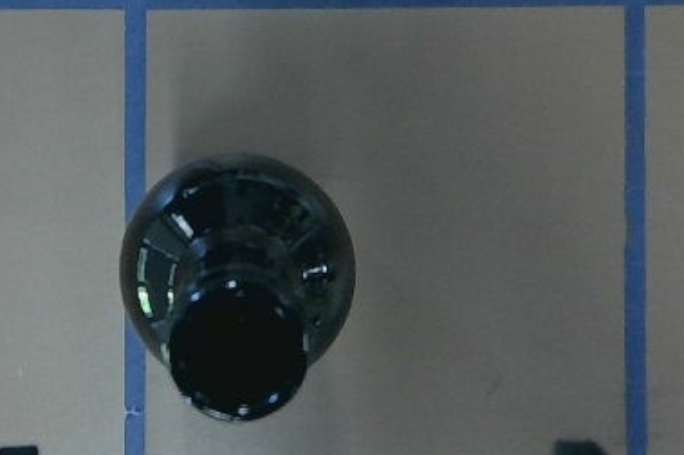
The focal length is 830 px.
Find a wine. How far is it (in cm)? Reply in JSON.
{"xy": [239, 304], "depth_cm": 15.4}
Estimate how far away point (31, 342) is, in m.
0.404
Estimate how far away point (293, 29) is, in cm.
40.3
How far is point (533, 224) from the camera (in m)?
0.401
